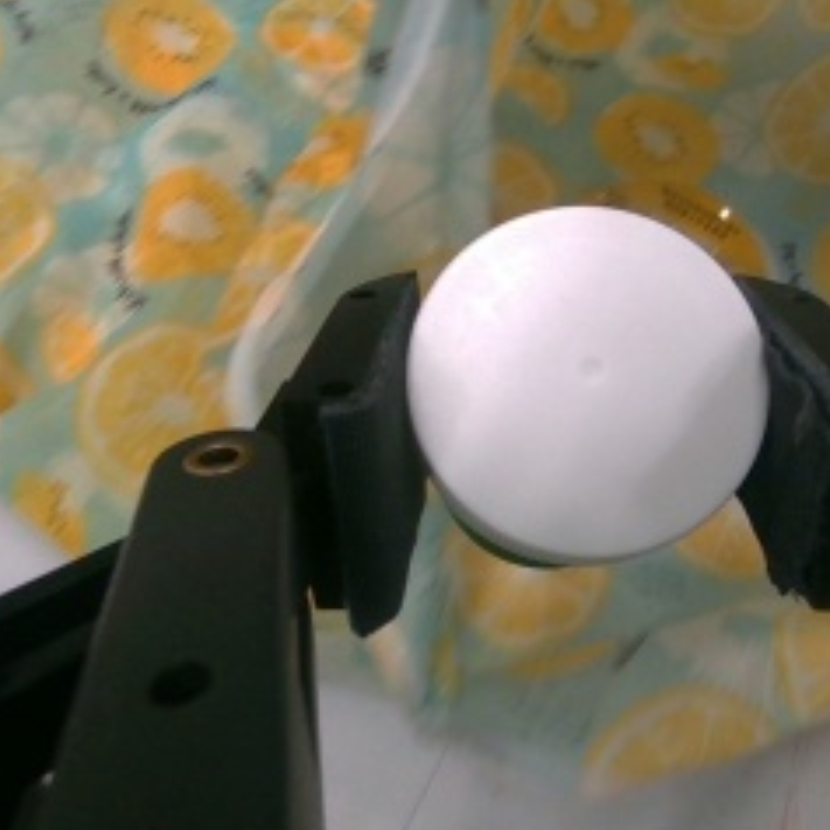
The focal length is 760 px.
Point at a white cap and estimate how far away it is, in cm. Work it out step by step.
Position in the image: (590, 379)
Edge pixels: (416, 418), (763, 348)
Span in pixels = √((763 − 416)² + (418 − 348)²) = 354 px
Physical span ≈ 3.7 cm
Depth = focal length × physical span / span in pixels = 760 × 3.7 / 354 = 7.9 cm
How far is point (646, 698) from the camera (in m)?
0.182
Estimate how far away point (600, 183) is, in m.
0.285
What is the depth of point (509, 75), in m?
0.303
